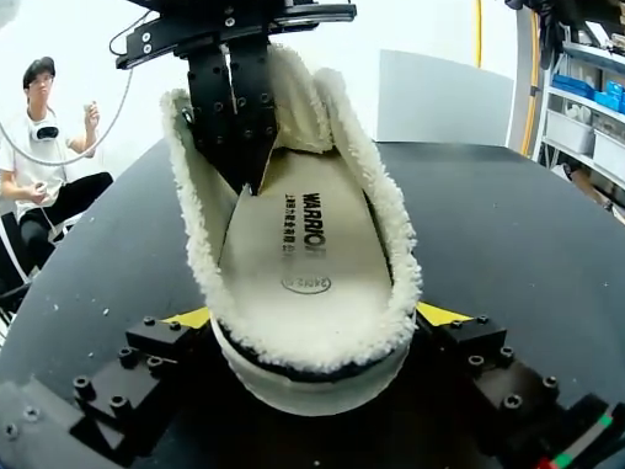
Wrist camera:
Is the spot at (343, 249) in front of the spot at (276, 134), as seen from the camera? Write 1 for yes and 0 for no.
1
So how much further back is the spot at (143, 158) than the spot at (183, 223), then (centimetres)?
17.6
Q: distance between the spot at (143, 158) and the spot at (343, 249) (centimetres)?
42.2
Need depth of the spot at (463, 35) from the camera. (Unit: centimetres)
118.6
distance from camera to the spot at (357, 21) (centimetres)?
110.2
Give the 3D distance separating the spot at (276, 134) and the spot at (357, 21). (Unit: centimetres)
154.5
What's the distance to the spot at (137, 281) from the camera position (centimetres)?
13.2
